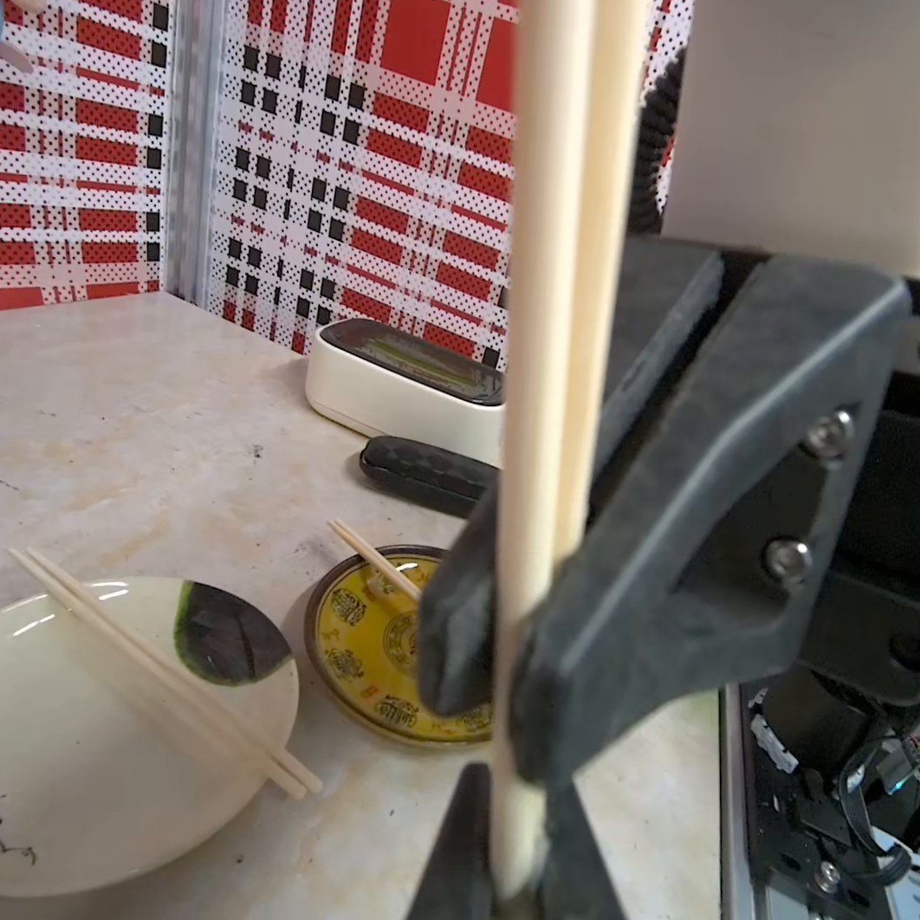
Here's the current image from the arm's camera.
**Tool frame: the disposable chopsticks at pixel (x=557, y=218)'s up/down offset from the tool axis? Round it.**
up 8 cm

